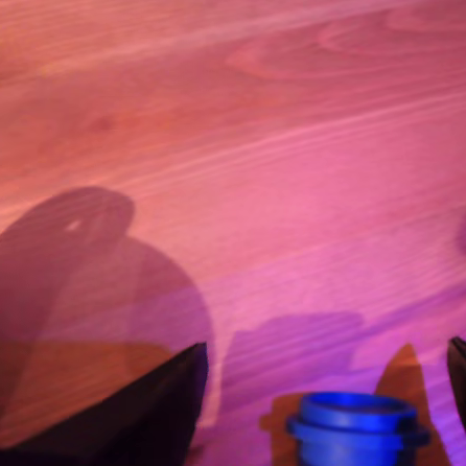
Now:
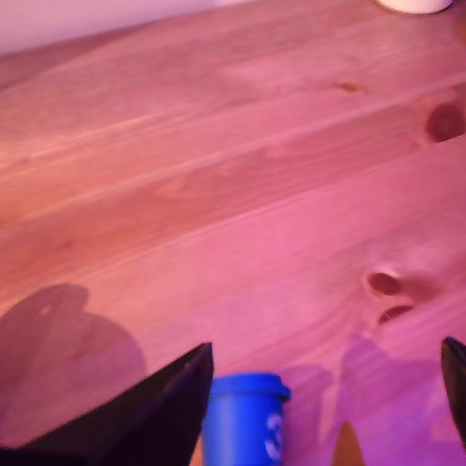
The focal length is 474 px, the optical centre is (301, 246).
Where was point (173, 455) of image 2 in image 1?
on the gripper
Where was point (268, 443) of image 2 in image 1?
out of view
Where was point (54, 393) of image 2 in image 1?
[87, 355]
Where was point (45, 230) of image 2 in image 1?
[72, 96]
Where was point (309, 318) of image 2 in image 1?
[438, 296]
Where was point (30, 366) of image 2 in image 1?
[53, 309]
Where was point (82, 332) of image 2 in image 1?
[124, 268]
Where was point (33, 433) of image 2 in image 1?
[58, 411]
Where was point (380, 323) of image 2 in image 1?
out of view
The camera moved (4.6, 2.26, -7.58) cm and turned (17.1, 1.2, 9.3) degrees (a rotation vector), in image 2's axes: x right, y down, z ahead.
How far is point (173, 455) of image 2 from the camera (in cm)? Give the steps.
Same point in image 1: it moves with the camera, so can't triangulate
Depth by eye ≈ 10.6 cm
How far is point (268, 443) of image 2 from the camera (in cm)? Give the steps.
Same point in image 1: out of view, so can't triangulate
Depth by eye ≈ 16.7 cm
